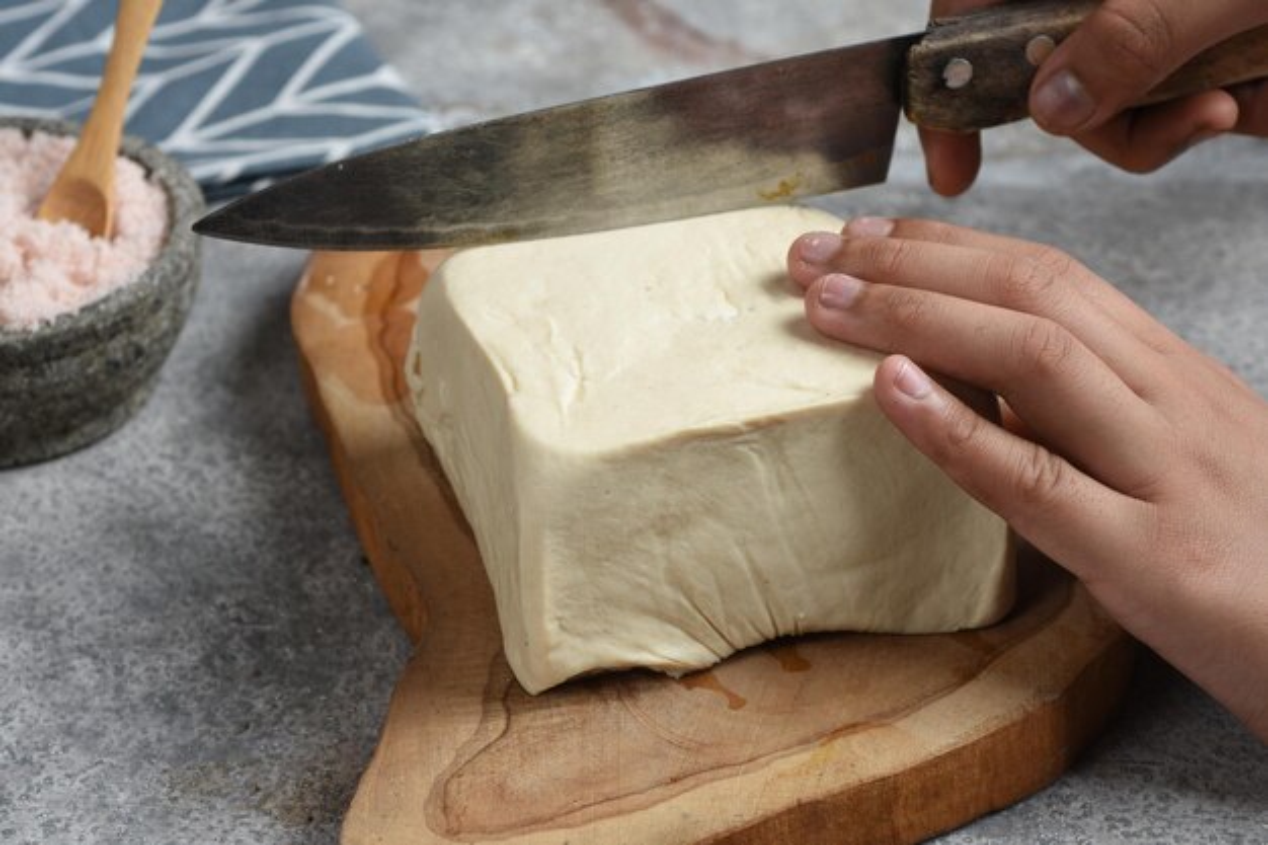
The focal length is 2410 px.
The length of the knife blade located at (x=602, y=161) is about 17 centimeters.
For the block of white tofu located at (x=679, y=456), the width is 12 centimeters.
From the look of it, the block of white tofu located at (x=679, y=456) is 53 centimeters from the camera.
